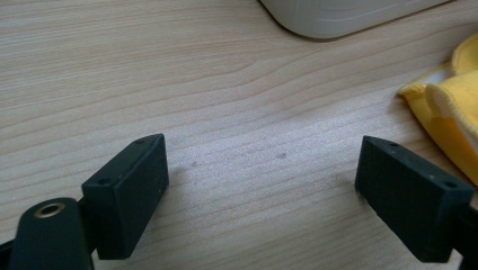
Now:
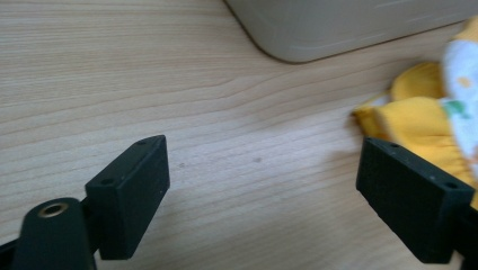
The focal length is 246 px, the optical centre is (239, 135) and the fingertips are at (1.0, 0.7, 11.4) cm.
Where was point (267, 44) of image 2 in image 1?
[289, 21]
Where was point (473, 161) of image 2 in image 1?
out of view
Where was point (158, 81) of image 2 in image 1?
[168, 72]
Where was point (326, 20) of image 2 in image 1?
out of view
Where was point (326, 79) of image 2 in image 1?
[363, 56]
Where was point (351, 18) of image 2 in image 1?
out of view
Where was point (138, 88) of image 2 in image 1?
[147, 80]
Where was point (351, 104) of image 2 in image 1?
[397, 83]
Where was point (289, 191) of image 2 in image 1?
[320, 193]
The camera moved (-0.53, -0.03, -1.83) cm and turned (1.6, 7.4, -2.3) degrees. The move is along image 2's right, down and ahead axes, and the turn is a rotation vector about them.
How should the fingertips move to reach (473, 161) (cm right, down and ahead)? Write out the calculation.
Same point in image 1: out of view, so can't triangulate
Depth by eye ≈ 11.1 cm
Right of the camera = (x − centre x) × depth ÷ focal length = (473 − 239) × 11.1 ÷ 246 = 10.6 cm
Down from the camera = (y − centre y) × depth ÷ focal length = (161 − 135) × 11.1 ÷ 246 = 1.2 cm
Offset = (right, down, depth) − fingertips = (10.6, 1.2, 11.1) − (1.0, 0.7, 11.4) = (9.6, 0.5, -0.3) cm
Would closing now pinch that exact spot? no
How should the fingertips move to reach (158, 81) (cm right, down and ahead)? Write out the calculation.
Same point in image 1: (168, 72)
Lens distortion: small
Without the rotation = (168, 72) rotated by (-1.6, -7.4, 2.3) degrees = (135, 73)
Shift in x = 135 − 158 = -23 px
Pixels from centre = 135 − 239 = -104 px
Depth = (focal length × move right − pixels from centre × move ahead) ÷ shift = (246 × (-0.53) − (-104) × (-1.83)) ÷ (-23) = (-130.38 − 190.32) ÷ (-23) = -320.7 ÷ (-23) = 13.9 cm
Right of the camera = (x − centre x) × depth ÷ focal length = (158 − 239) × 13.9 ÷ 246 = -4.6 cm
Down from the camera = (y − centre y) × depth ÷ focal length = (81 − 135) × 13.9 ÷ 246 = -3.1 cm
Offset = (right, down, depth) − fingertips = (-4.6, -3.1, 13.9) − (1.0, 0.7, 11.4) = (-5.6, -3.8, 2.5) cm
Would closing now pinch that exact spot? no
